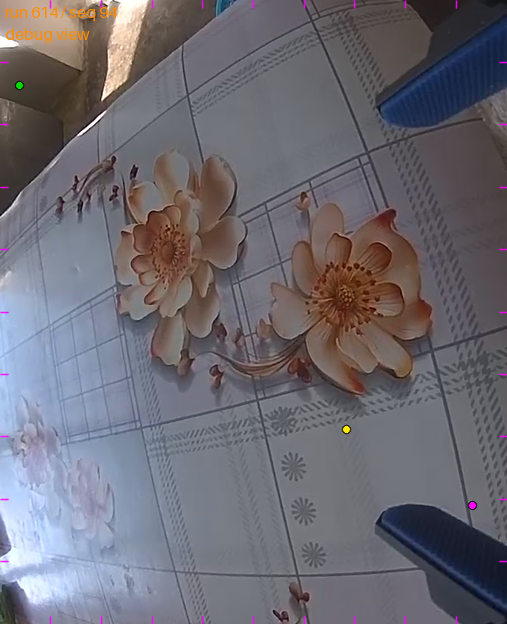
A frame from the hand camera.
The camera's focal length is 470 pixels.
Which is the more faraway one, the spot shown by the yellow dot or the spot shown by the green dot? The spot shown by the green dot.
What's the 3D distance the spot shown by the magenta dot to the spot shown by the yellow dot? Approximately 71 millimetres.
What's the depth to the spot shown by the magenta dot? Approximately 178 millimetres.
